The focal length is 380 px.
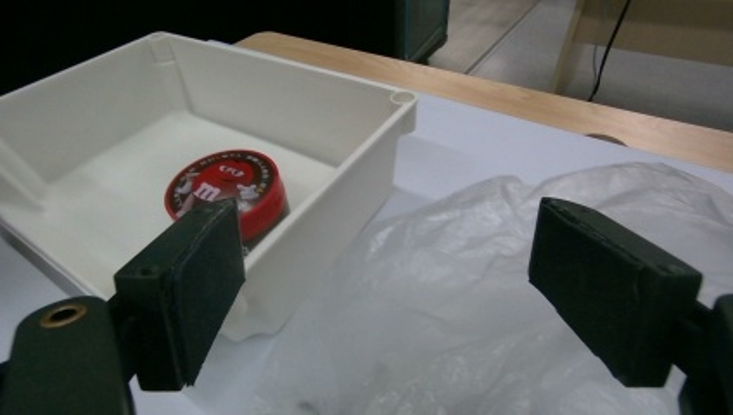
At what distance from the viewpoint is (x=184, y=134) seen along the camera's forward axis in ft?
1.267

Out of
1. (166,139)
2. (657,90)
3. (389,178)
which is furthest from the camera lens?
(657,90)

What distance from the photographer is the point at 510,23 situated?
2.310m

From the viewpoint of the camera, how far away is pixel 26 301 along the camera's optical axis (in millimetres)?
256

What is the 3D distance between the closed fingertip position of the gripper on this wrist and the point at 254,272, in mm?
84

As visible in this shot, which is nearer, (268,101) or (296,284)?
(296,284)

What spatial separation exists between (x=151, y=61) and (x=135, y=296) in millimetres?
390

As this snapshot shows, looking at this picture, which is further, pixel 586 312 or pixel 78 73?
pixel 78 73

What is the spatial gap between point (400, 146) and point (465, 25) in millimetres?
2349

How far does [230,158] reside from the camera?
0.225m

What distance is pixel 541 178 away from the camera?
30.8 centimetres

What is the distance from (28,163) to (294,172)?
223 mm

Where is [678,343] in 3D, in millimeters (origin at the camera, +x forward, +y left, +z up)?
(66, -55, -24)

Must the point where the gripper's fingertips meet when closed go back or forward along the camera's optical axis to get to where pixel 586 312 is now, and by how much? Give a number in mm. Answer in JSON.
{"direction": "back", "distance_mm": 31}

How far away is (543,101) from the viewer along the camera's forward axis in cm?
43.0

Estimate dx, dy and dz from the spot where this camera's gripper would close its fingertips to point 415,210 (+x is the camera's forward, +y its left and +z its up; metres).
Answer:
(0.176, -0.029, 0.004)

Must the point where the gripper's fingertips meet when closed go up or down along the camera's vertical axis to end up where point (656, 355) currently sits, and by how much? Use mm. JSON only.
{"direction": "down", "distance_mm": 21}

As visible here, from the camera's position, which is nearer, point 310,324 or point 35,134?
point 310,324

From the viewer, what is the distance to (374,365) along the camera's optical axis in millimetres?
202

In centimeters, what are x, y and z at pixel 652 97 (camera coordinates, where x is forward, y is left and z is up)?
(164.6, -126.7, 48.3)

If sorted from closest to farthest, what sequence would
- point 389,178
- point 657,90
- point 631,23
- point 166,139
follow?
point 389,178 < point 166,139 < point 631,23 < point 657,90

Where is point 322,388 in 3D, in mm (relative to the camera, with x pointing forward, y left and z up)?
(198, 23, -96)

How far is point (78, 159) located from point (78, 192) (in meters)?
0.038

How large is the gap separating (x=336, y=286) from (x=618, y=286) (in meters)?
0.185

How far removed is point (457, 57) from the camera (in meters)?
2.020

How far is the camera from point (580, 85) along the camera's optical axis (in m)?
1.701

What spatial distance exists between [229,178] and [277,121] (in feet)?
0.490
